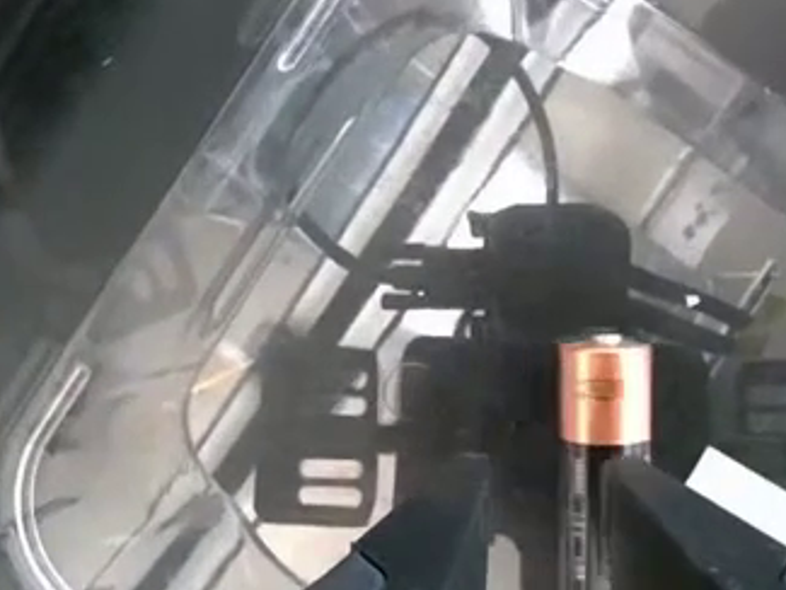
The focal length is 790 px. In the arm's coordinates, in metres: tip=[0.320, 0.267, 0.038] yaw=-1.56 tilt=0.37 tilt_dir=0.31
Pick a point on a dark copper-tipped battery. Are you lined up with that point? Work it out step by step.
Dark copper-tipped battery: pixel (605, 361)
Spot straight below the gripper: (551, 479)
Gap right in the picture: about 0.008 m
Gap up in the picture: about 0.019 m
Picture right, in the arm's axes = (cos(yaw), sin(yaw)) = (cos(-1.56), sin(-1.56)) = (0.011, -1.000)
Picture up, in the arm's axes = (-sin(yaw), cos(yaw)) = (1.000, 0.011)
Move = gap right * picture right + gap up * picture up = 0.008 * (0.011, -1.000) + 0.019 * (1.000, 0.011) = (0.019, -0.008) m
Goal = tip + move = (0.320, 0.267) + (0.019, -0.008) = (0.339, 0.259) m
Distance to move = sqrt(0.019^2 + (-0.008)^2) = 0.021 m
Lined up (within 0.02 m)? 0.021 >= 0.02, so no
